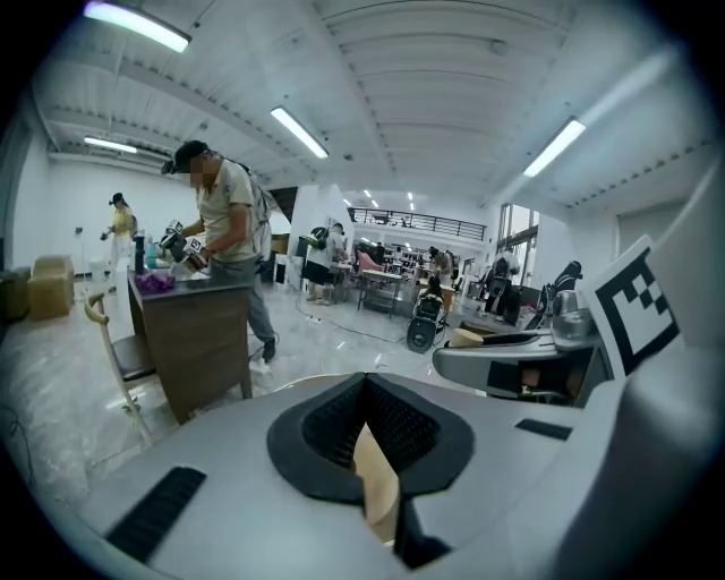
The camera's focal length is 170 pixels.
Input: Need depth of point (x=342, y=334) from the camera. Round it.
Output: 7 feet
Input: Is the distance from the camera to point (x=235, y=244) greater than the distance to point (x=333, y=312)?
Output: no
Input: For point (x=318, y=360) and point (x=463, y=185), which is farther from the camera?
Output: point (x=463, y=185)
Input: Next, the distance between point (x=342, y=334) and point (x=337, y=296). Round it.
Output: 5 feet
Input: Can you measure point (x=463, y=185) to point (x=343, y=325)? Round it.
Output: 11 feet
